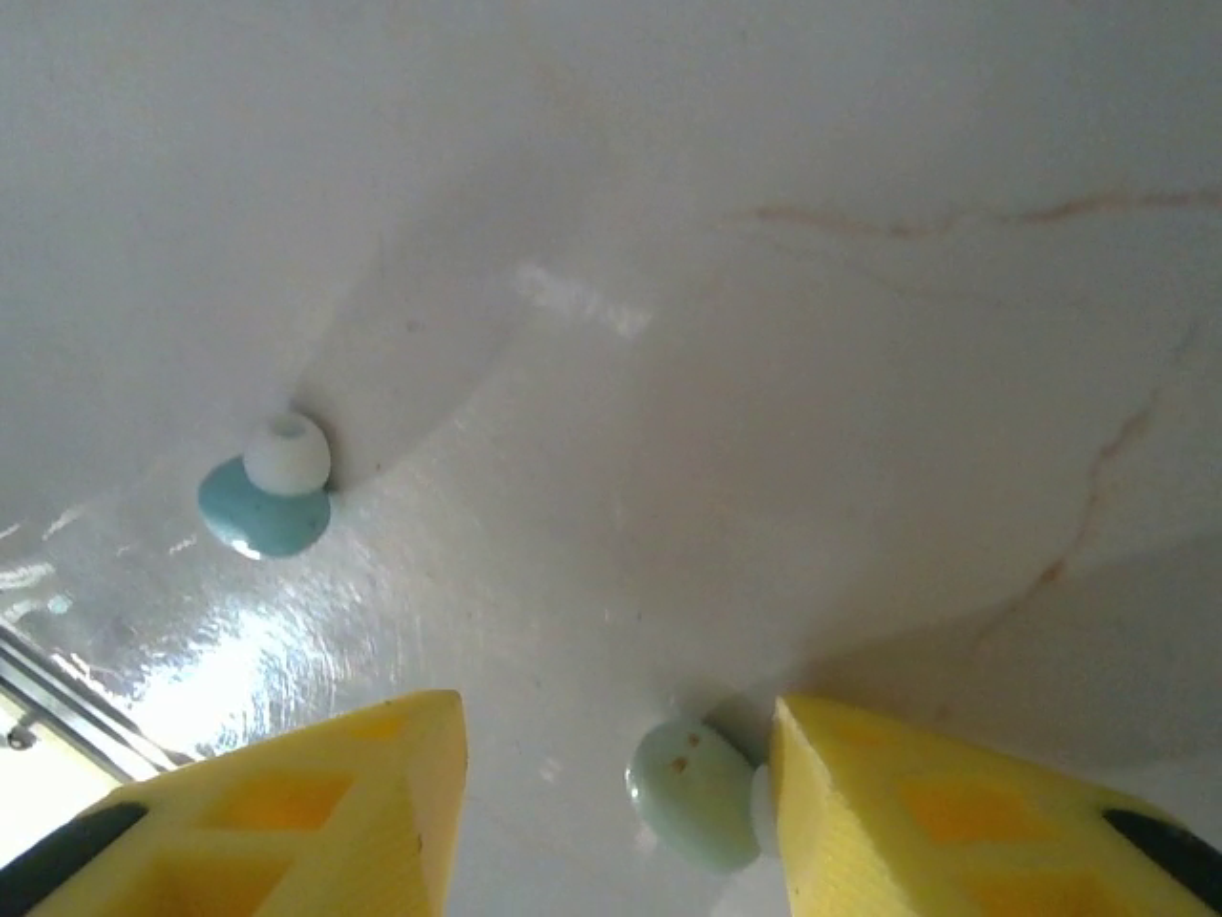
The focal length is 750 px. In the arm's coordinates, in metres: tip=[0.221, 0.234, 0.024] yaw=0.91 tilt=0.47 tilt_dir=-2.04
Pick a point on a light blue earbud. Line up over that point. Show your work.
Light blue earbud: pixel (268, 501)
Where the gripper would land: (658, 660)
Offset right in the image: about -0.059 m
Offset up in the image: about 0.015 m
Image right, in the arm's axes = (cos(yaw), sin(yaw)) = (cos(0.91), sin(0.91)) = (0.614, 0.790)
Image up, in the arm's axes = (-sin(yaw), cos(yaw)) = (-0.790, 0.614)
Move = offset right * image right + offset up * image up = -0.059 * (0.614, 0.790) + 0.015 * (-0.790, 0.614) = (-0.048, -0.037) m
Goal = tip + move = (0.221, 0.234) + (-0.048, -0.037) = (0.173, 0.197) m
Distance to move = sqrt((-0.048)^2 + (-0.037)^2) = 0.061 m
Lined up before the move (within 0.02 m)? 0.061 >= 0.02, so no
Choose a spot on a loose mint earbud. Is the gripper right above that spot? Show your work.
Loose mint earbud: pixel (697, 795)
Where the gripper would land: (658, 660)
Offset right in the image: about 0.010 m
Offset up in the image: about -0.008 m
Image right, in the arm's axes = (cos(yaw), sin(yaw)) = (cos(0.91), sin(0.91)) = (0.614, 0.790)
Image up, in the arm's axes = (-sin(yaw), cos(yaw)) = (-0.790, 0.614)
Move = offset right * image right + offset up * image up = 0.010 * (0.614, 0.790) + (-0.008) * (-0.790, 0.614) = (0.012, 0.003) m
Goal = tip + move = (0.221, 0.234) + (0.012, 0.003) = (0.233, 0.237) m
Distance to move = sqrt(0.012^2 + 0.003^2) = 0.012 m
Lined up (within 0.02 m)? 0.012 < 0.02, so yes
